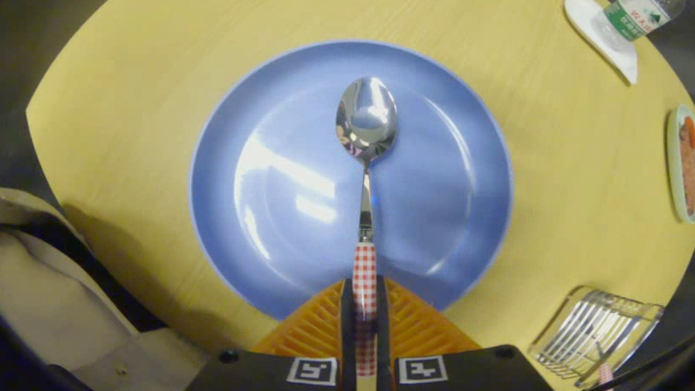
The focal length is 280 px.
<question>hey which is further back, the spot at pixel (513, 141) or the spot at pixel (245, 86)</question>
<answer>The spot at pixel (513, 141).</answer>
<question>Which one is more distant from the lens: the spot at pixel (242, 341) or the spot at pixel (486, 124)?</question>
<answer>The spot at pixel (242, 341).</answer>
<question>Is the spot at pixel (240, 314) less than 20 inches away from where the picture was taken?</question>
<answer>Yes.</answer>
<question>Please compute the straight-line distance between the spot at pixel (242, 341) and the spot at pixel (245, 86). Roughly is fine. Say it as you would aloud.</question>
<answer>Nine inches.</answer>
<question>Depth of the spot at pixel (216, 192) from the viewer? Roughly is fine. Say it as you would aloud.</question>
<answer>Seven inches.</answer>
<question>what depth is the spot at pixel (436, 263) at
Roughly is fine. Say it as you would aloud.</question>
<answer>Seven inches.</answer>
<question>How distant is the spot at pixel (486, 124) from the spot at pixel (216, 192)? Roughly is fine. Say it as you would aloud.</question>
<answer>Seven inches.</answer>
